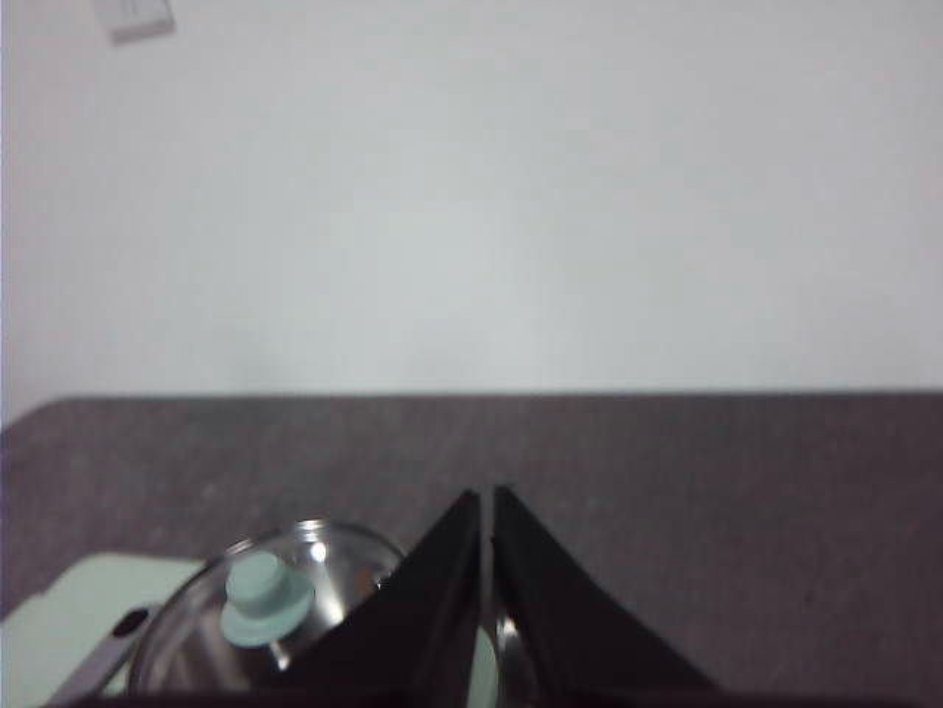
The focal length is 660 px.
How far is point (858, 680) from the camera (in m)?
0.438
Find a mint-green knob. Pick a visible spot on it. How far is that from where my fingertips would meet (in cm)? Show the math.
Where the fingertips would meet: at (488, 511), depth ≈ 12.3 cm
Mint-green knob: at (270, 596), depth ≈ 33.8 cm
Forward = object depth - fingertip depth = 33.8 - 12.3 = 21.5 cm
Right of the fingertips ≈ -10.9 cm
Down from the fingertips ≈ 9.4 cm
Distance = √(forward² + right² + down²) = √(21.5² + (-10.9)² + 9.4²) = 25.9 cm
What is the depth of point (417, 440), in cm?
77.4
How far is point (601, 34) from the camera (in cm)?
62.5
